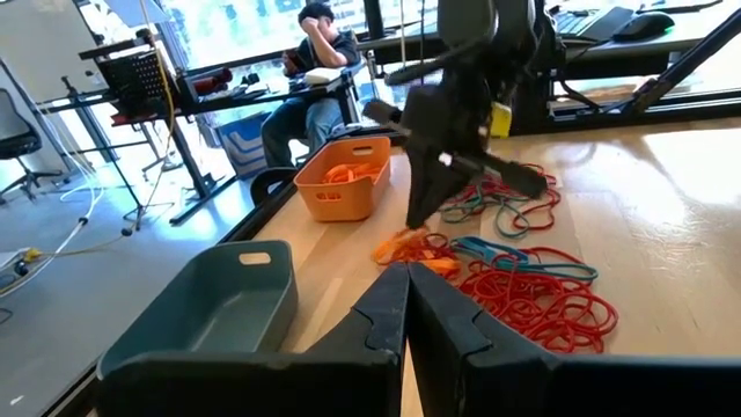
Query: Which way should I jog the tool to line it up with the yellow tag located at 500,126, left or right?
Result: right
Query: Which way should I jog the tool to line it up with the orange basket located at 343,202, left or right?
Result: left
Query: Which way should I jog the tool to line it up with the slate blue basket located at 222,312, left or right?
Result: left
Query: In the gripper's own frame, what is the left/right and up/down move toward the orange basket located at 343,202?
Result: 4.9 cm left and 9.1 cm down
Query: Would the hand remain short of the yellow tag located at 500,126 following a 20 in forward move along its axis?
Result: no
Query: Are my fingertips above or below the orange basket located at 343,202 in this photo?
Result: below
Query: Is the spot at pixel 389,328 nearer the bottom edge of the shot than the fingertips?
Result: yes
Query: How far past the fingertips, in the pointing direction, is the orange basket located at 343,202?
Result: 34.2 cm
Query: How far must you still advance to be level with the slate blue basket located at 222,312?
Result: 21.2 cm
